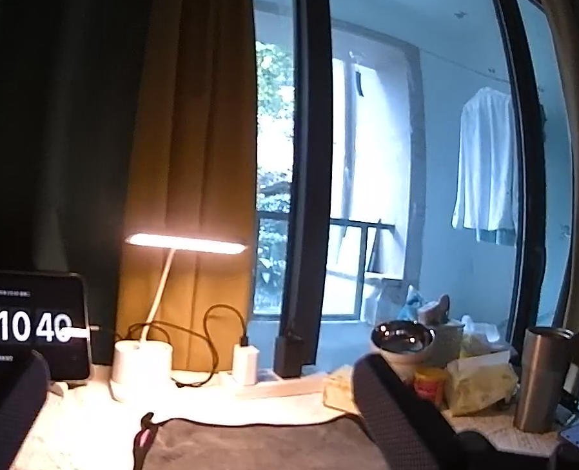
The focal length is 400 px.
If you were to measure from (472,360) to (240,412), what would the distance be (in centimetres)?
38.6

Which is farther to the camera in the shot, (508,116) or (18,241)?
(508,116)

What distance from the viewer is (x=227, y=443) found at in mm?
429

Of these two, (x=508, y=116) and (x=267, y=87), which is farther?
(x=508, y=116)

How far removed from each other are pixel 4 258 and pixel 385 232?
245.9 cm

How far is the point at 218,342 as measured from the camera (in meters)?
0.663

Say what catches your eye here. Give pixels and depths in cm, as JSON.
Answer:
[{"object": "folded towel", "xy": [256, 461], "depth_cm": 39.4}]

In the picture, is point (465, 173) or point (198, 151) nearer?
point (198, 151)

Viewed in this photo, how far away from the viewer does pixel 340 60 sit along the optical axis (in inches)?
92.61

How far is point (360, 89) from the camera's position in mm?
2589

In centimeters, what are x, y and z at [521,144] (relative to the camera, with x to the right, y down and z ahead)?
(81.6, -30.7, 116.7)

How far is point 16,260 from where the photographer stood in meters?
0.523

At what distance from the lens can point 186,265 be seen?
63.7cm

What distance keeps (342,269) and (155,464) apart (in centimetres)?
246.2

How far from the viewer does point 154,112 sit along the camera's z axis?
59.6 centimetres

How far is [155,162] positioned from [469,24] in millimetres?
2304

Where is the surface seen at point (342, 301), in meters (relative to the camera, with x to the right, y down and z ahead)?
(0.379, 0.452, 2.713)

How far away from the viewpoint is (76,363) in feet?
1.691
